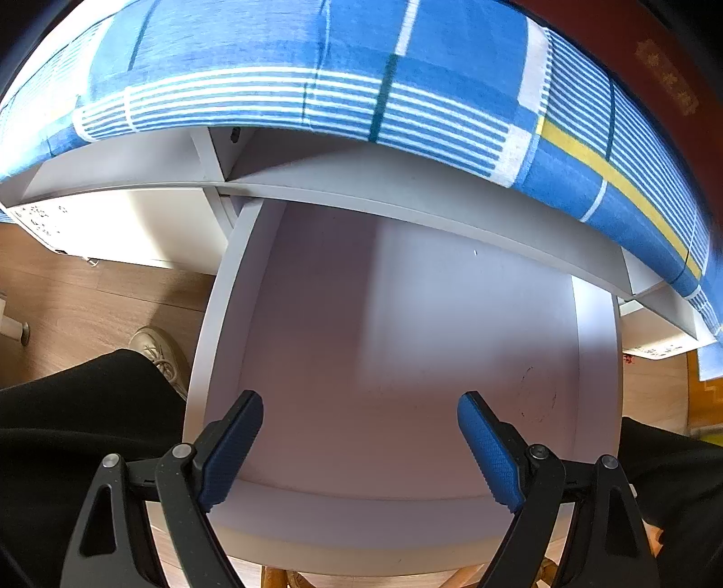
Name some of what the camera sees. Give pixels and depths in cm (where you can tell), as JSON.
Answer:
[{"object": "white pulled-out drawer", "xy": [407, 339], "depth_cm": 27.2}, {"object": "tablecloth", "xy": [316, 68]}]

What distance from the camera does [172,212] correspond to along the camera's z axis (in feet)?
0.661

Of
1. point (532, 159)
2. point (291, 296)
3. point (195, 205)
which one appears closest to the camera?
point (532, 159)

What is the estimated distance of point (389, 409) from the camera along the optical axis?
25.1cm

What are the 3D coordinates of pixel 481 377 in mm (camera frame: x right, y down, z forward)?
(131, 72, 270)

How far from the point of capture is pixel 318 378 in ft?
0.824

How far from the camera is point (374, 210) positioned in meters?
0.201

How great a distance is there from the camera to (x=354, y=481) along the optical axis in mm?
227

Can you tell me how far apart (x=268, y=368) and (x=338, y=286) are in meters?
0.107

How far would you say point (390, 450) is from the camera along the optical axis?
0.788 ft

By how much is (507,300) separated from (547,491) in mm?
291

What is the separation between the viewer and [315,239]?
29.1 cm

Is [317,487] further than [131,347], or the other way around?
[131,347]

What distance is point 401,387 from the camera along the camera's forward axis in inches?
10.17

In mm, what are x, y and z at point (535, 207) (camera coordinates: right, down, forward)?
(175, -103, 222)

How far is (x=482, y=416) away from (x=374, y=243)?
0.787ft

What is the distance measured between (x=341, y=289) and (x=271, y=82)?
227 millimetres
